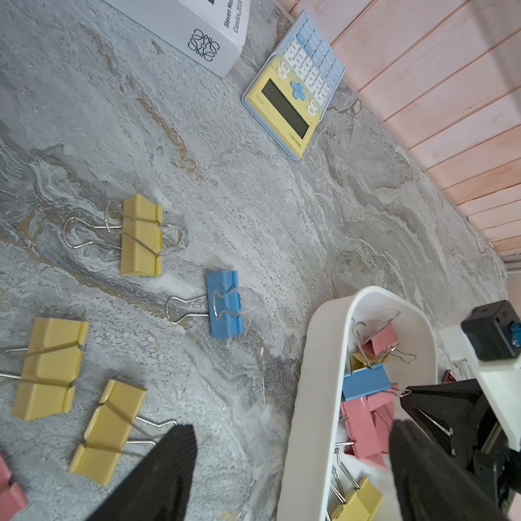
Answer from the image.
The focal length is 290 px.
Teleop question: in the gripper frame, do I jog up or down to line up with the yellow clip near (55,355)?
down
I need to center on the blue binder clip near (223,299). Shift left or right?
left
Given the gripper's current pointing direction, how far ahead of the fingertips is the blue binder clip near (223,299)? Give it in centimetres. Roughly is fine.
13
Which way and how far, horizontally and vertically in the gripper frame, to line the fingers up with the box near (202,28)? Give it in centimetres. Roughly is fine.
7 left; 14 up
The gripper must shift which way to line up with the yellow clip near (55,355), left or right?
left
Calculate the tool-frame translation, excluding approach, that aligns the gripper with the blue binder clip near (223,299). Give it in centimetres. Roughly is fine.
5 left; 4 down
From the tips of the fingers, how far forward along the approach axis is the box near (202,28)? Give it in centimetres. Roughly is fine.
22
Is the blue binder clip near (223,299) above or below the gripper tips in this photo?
above
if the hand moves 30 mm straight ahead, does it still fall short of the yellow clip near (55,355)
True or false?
true
